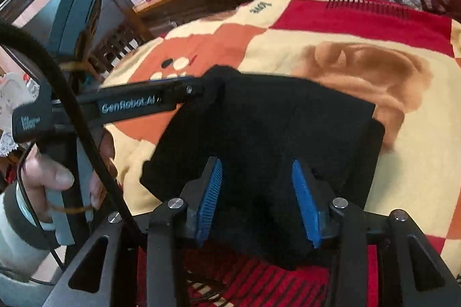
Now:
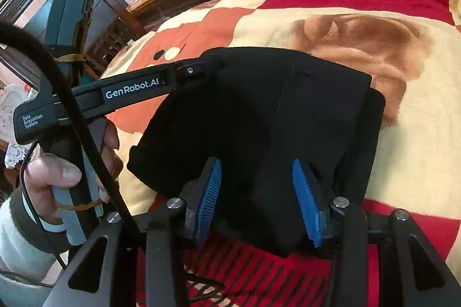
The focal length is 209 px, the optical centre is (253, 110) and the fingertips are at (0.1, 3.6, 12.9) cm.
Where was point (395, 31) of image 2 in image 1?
[398, 64]
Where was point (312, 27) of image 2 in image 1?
[322, 54]
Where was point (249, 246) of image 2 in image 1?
[254, 257]
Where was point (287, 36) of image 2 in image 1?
[297, 60]
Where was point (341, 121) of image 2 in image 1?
[344, 144]
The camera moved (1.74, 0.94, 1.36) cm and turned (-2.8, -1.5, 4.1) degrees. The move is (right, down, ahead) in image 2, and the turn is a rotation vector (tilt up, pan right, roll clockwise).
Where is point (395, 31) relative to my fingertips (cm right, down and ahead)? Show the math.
Match in image 1: (398, 64)
Lens distortion: too large to triangulate
Estimated depth: about 17.8 cm
Right of the camera: about 15.6 cm
Down from the camera: about -8.6 cm
Offset = (right, down, depth) - fingertips = (15.6, -8.6, 17.8) - (0.1, 3.6, 12.9) = (15.5, -12.2, 4.9) cm
Would closing now pinch that exact spot? no
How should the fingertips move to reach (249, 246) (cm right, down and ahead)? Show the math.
Match in image 1: (254, 257)
Lens distortion: too large to triangulate
Estimated depth: about 14.4 cm
Right of the camera: about -0.3 cm
Down from the camera: about 11.0 cm
Offset = (right, down, depth) - fingertips = (-0.3, 11.0, 14.4) - (0.1, 3.6, 12.9) = (-0.4, 7.4, 1.5) cm
Would closing now pinch that exact spot? no
